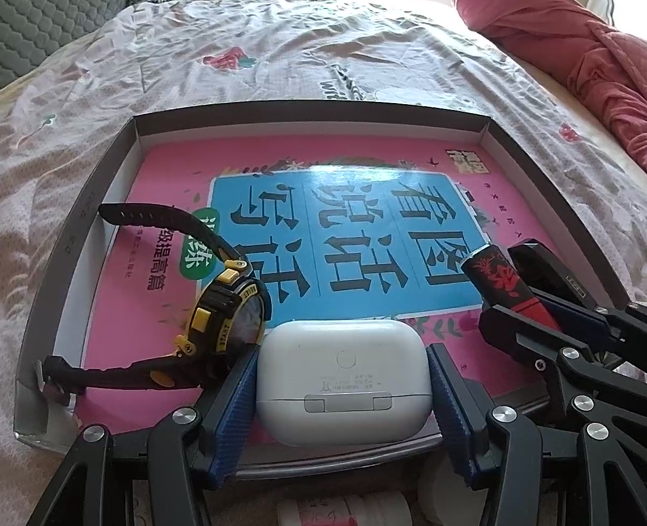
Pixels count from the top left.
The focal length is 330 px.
Input: Is it the spot at pixel 425,307 or the spot at pixel 618,379 that's closer to the camera? Use a full sentence.
Output: Depth-wise, of the spot at pixel 425,307 and the spot at pixel 618,379, the nearer is the spot at pixel 618,379.
Input: Work out how far the watch at 225,321 is from the spot at pixel 409,436. Use a full sentence.
Output: The actual distance between the watch at 225,321 and the spot at pixel 409,436 is close to 0.071 metres.
Input: Point to a white earbud case.
Output: 344,383
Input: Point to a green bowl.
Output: I can't answer that: there isn't a green bowl in the photo.
